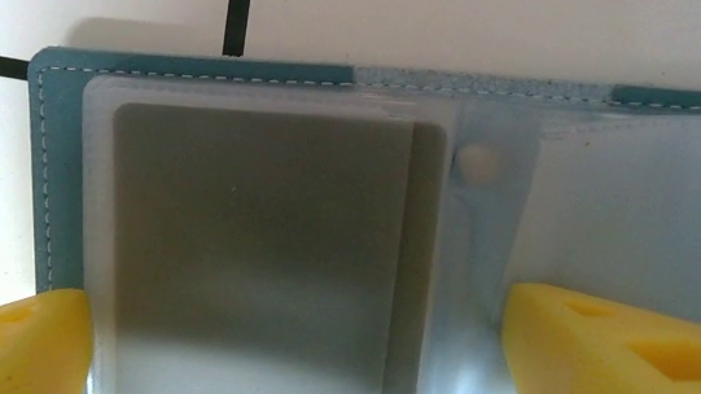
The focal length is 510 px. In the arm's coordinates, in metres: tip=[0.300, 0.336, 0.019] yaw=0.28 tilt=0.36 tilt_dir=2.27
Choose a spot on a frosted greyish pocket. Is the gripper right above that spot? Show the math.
Frosted greyish pocket: pixel (261, 100)
Where the gripper would land: (297, 313)
Offset right in the picture ~ -0.004 m
Offset up in the picture ~ 0.040 m
Picture right, in the arm's axes = (cos(yaw), sin(yaw)) = (cos(0.28), sin(0.28)) = (0.961, 0.276)
Picture up, in the arm's axes = (-sin(yaw), cos(yaw)) = (-0.276, 0.961)
Move = offset right * picture right + offset up * picture up = -0.004 * (0.961, 0.276) + 0.040 * (-0.276, 0.961) = (-0.015, 0.037) m
New position = tip + move = (0.300, 0.336) + (-0.015, 0.037) = (0.285, 0.373) m
Length of the move = sqrt((-0.015)**2 + 0.037**2) = 0.040 m
Lined up (within 0.02 m)? 0.040 >= 0.02, so no
